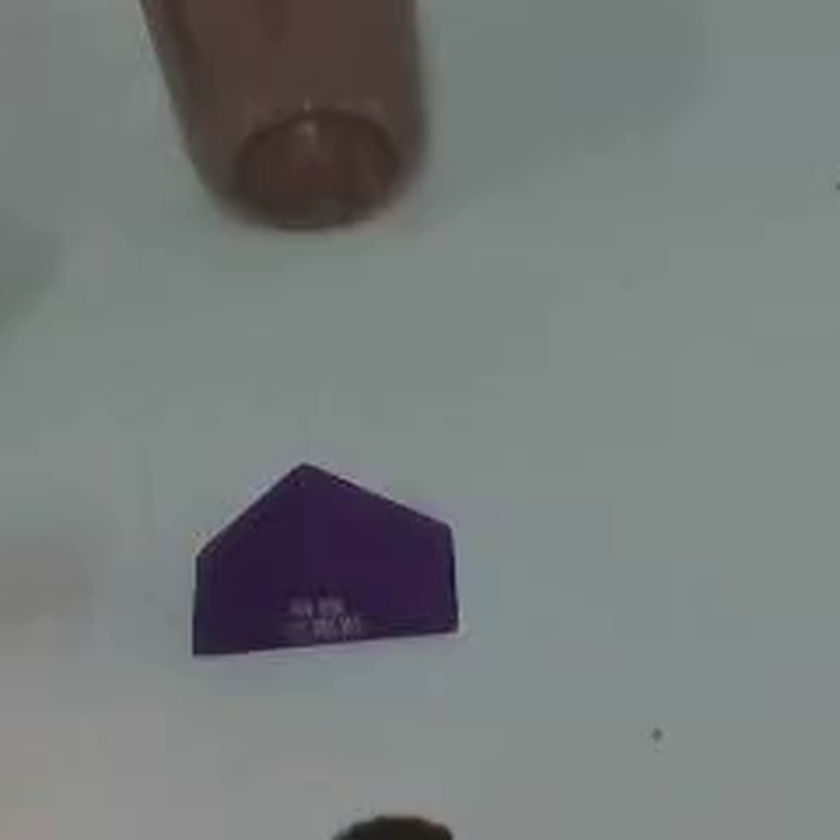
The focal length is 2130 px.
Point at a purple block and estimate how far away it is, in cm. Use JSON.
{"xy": [327, 561], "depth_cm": 48.5}
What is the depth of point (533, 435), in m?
0.506
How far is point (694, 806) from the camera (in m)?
0.439
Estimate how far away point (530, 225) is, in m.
0.553
